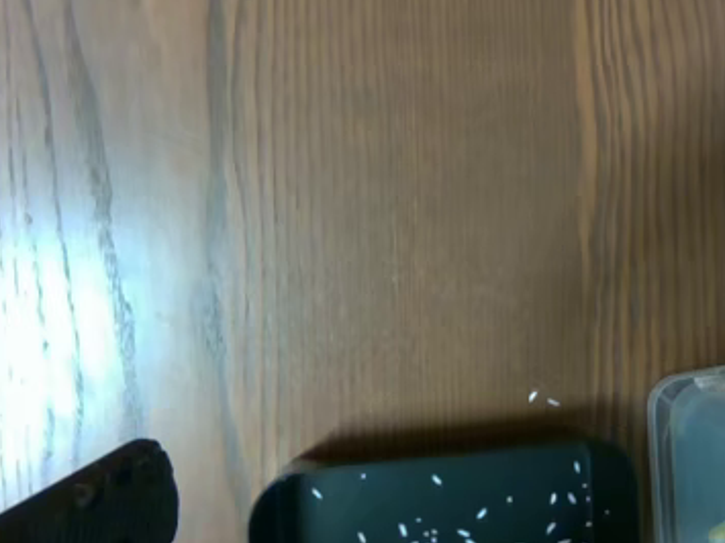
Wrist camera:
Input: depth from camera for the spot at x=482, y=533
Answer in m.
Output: 0.36 m
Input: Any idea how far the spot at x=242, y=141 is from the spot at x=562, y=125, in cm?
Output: 17 cm
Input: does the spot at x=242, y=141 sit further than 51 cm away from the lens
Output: no
